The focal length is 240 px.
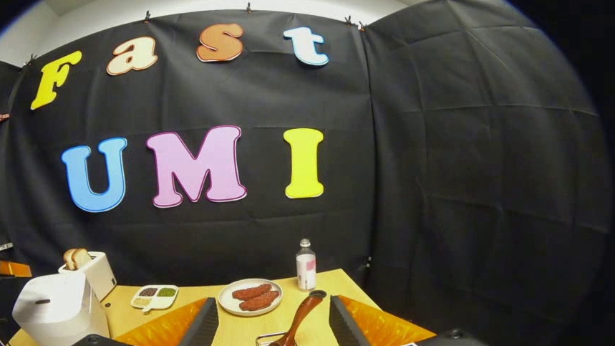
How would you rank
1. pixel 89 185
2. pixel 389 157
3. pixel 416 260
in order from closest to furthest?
pixel 89 185 < pixel 416 260 < pixel 389 157

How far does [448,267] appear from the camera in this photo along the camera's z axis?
69.9 cm

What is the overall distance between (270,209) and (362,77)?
0.870 m

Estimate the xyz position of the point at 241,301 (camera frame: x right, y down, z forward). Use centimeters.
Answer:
(-18.8, 43.7, 56.9)

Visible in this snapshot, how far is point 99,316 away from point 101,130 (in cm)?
74.3

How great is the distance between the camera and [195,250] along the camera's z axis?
2.453 ft

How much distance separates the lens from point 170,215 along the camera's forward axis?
72.1 cm

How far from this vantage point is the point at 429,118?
818 mm

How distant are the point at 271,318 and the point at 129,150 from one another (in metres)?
0.808

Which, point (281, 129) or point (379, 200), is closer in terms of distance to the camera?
point (281, 129)

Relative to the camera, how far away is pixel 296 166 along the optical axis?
2.974 ft

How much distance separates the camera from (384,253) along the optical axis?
97.6 cm

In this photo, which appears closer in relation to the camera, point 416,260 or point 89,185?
point 89,185

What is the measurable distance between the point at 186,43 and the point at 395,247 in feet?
4.469

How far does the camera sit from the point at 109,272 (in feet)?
1.731

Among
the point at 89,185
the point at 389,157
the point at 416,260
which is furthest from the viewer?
the point at 389,157

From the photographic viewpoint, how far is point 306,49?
95.7 centimetres

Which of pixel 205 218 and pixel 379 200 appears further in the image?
pixel 379 200

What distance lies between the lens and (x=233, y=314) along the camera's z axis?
1.664 feet

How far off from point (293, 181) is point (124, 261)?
80.0cm

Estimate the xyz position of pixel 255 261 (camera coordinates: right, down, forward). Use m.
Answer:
(-0.199, 0.400, 0.831)

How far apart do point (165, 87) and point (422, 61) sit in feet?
3.499

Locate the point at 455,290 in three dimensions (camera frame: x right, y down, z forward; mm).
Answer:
(611, 480, 643)
